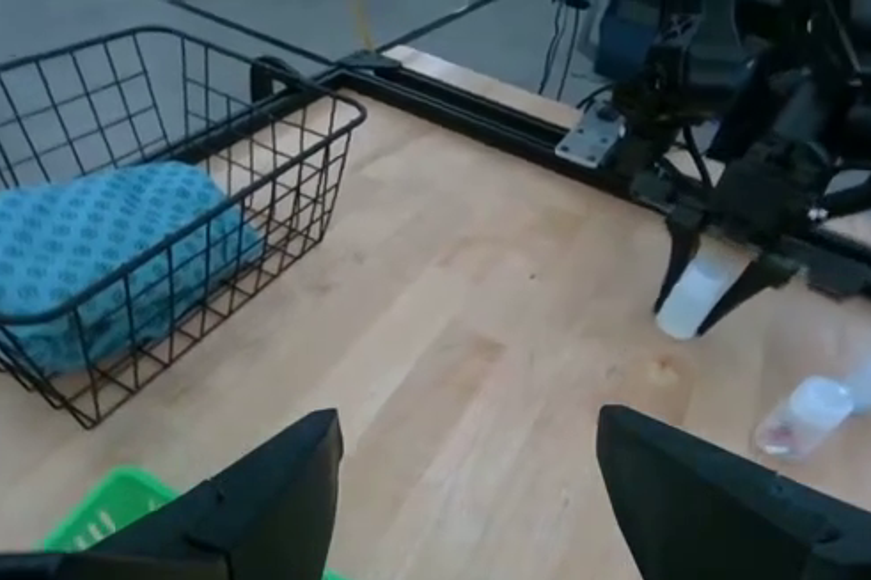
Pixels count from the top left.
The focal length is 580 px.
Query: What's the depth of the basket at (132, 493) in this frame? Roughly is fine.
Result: Looking through the camera, the basket at (132, 493) is about 27 cm away.
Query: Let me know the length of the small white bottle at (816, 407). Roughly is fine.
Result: A ruler laid along the small white bottle at (816, 407) would read about 7 cm.
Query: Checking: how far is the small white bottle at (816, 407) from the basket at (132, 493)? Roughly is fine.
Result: In the real scene, the small white bottle at (816, 407) and the basket at (132, 493) are separated by 41 cm, point to point.
